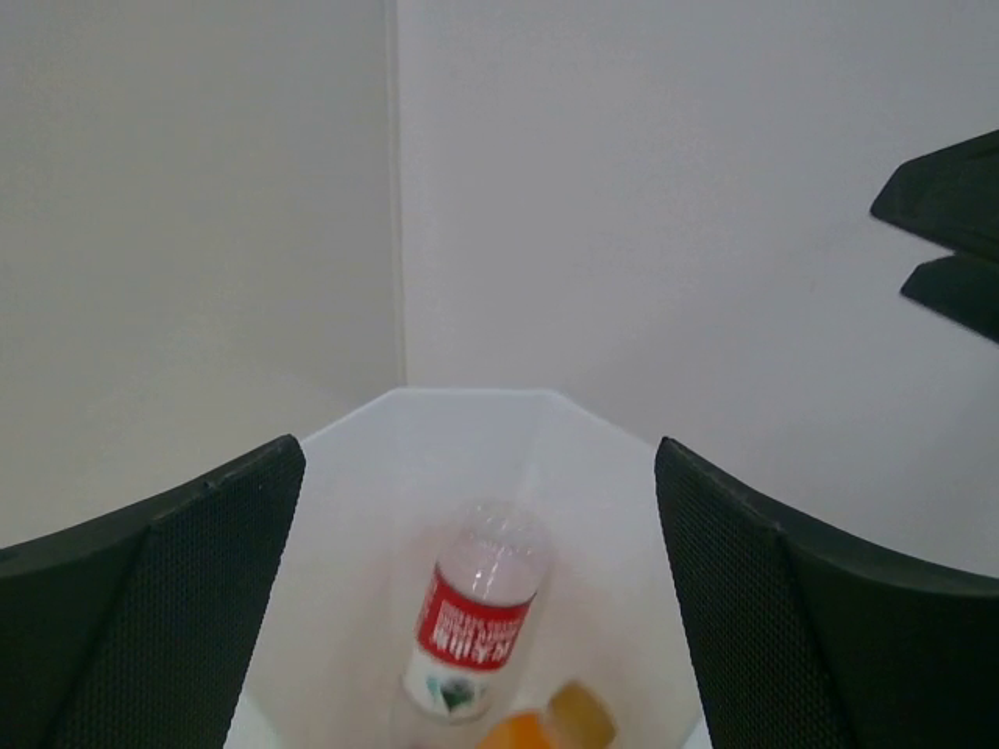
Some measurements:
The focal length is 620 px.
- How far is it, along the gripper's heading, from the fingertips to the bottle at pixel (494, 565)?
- 2.5 inches.
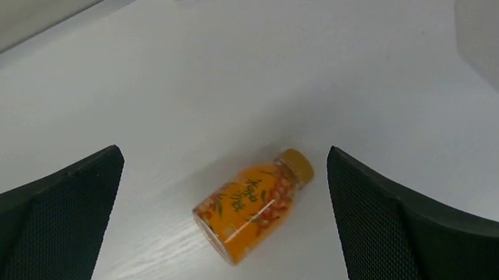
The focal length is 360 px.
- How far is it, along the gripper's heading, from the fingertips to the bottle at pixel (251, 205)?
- 2.0 inches.
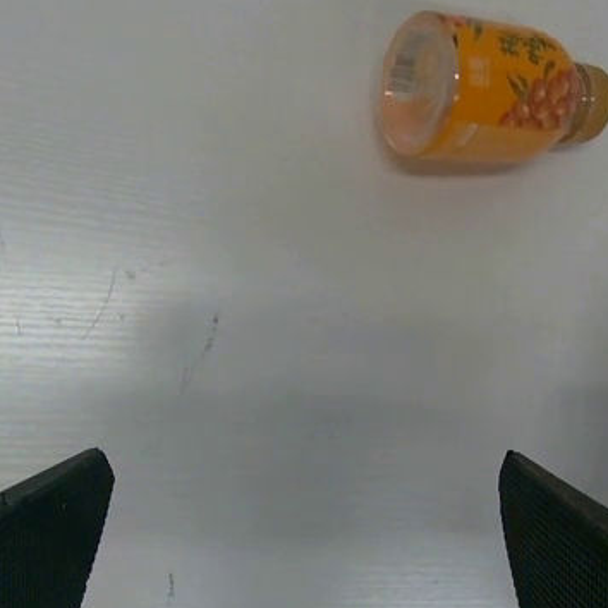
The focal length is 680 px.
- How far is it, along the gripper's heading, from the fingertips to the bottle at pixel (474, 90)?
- 7.9 inches.
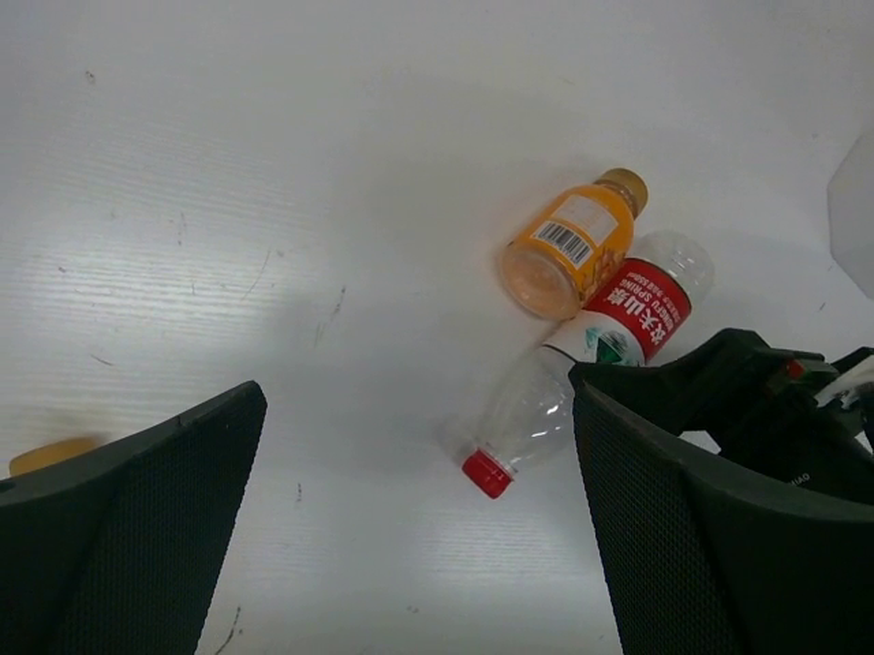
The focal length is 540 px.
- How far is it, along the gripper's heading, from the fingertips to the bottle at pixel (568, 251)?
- 6.5 inches.
